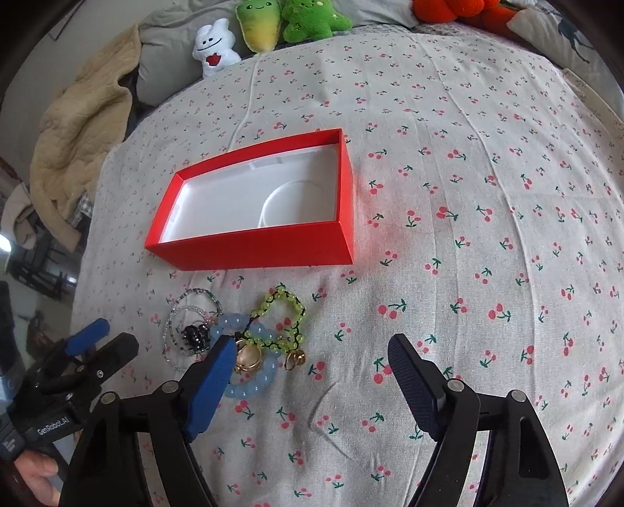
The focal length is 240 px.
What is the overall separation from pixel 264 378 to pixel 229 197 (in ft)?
0.499

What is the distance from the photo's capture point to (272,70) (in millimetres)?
296

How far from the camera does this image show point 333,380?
0.494 ft

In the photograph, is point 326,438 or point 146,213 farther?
point 146,213

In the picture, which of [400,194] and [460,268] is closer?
[460,268]

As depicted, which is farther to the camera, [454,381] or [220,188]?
[220,188]

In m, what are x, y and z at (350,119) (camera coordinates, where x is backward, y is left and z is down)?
(-0.221, -0.041, -0.168)

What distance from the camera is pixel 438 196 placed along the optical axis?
17.3 centimetres

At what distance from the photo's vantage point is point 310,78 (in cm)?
26.9

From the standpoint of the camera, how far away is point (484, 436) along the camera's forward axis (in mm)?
101

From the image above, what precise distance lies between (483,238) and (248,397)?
0.216 metres

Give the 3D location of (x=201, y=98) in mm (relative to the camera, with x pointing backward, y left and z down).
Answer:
(-337, 217, -341)

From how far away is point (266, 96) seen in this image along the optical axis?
0.296m

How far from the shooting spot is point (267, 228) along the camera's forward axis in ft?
0.462

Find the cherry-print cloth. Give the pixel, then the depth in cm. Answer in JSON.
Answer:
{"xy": [468, 195], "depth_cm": 16.4}

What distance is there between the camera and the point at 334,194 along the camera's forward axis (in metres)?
0.159

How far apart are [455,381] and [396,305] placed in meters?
0.086

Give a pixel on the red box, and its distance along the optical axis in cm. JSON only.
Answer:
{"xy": [250, 250], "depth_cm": 16.9}

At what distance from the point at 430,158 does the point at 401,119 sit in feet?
0.202
